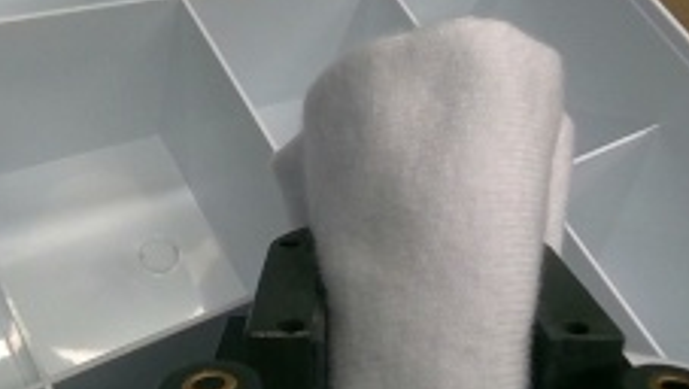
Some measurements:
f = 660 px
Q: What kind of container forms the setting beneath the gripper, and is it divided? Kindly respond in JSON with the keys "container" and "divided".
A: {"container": "pale, open plastic-looking box", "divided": true}
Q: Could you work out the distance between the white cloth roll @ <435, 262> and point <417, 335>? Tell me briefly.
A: Just about 1.0 cm.
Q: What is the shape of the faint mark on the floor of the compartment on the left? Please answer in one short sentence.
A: The faint mark is circular.
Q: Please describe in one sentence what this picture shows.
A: A black gripper holds a folded piece of soft white fabric, possibly a sock, above a pale, open container divided into compartments.
